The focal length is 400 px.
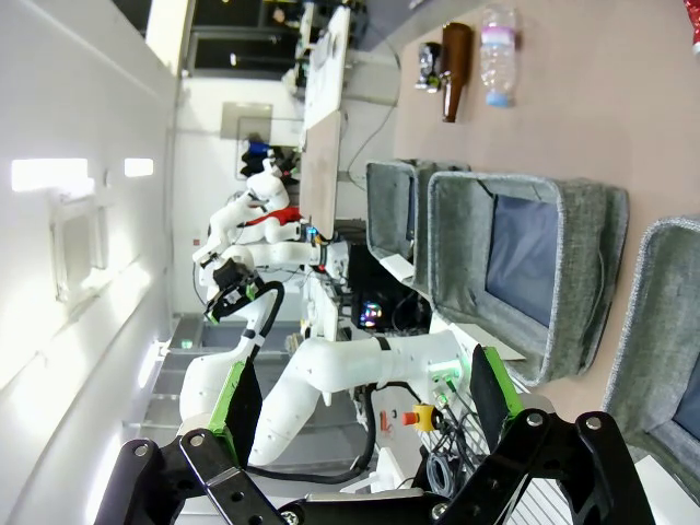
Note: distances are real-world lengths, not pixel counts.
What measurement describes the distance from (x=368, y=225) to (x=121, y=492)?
866 mm

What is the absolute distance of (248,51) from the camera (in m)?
4.98

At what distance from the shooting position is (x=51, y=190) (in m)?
2.00

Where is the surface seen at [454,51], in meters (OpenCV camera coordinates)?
(0.188, -0.398, 0.630)

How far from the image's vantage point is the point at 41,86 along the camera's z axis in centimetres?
167.2

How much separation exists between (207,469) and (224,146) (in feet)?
18.74

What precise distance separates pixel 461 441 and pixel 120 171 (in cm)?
367.6

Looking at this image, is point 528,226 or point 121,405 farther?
point 121,405

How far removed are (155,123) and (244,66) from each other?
165.2cm

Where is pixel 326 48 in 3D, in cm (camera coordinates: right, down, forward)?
(-12.9, -117.5, 187.6)

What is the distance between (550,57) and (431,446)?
39.64 inches

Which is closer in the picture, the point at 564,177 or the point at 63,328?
the point at 564,177

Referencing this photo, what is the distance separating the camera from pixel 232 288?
0.85 metres

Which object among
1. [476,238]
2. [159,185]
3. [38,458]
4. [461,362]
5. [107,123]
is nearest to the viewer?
[476,238]

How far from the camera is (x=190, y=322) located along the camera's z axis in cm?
538.6

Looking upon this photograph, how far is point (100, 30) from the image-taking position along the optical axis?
2.23 metres

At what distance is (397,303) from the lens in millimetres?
2449

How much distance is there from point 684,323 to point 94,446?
340.3 centimetres

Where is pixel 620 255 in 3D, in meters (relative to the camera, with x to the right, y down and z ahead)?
(0.291, -0.016, 0.359)

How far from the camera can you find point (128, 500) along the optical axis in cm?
7.4

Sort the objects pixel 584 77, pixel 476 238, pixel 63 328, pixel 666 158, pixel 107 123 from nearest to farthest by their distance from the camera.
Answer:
pixel 666 158 → pixel 584 77 → pixel 476 238 → pixel 63 328 → pixel 107 123

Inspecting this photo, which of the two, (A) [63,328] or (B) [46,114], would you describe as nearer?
(B) [46,114]

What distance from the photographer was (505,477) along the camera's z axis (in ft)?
0.25
